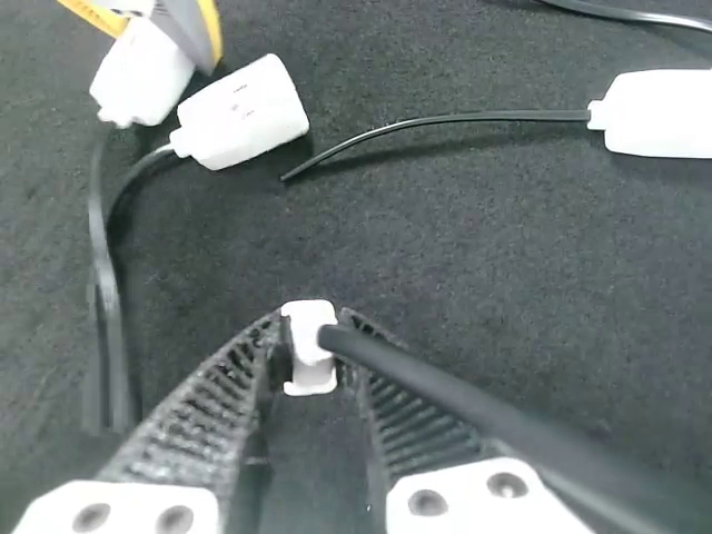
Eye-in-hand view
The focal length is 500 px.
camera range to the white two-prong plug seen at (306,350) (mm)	125
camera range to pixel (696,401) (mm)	167
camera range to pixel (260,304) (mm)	194
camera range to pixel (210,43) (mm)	208
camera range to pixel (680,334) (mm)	175
